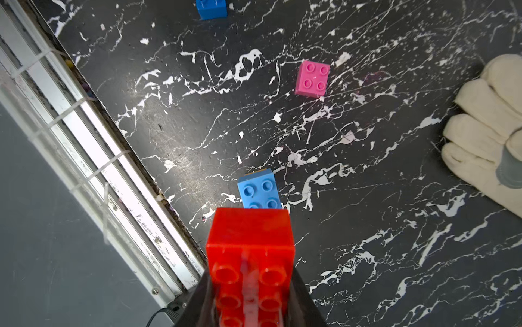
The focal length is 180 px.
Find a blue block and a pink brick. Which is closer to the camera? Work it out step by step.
Blue block: pixel (256, 184), depth ≈ 15.6 cm
Pink brick: pixel (312, 76), depth ≈ 21.5 cm
Depths: 15.6 < 21.5
Closer to the camera: blue block
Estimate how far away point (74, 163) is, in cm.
24.3
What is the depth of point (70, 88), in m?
0.226
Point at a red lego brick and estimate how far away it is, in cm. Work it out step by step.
Position in the image: (251, 250)
Endpoints: (209, 267), (292, 267)
Apparent size = 292 - 209 = 83 px
Real size ≈ 3.0 cm
Distance = focal length · real size / apparent size = 180 · 3.0 / 83 = 6.5 cm
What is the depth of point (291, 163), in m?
0.252
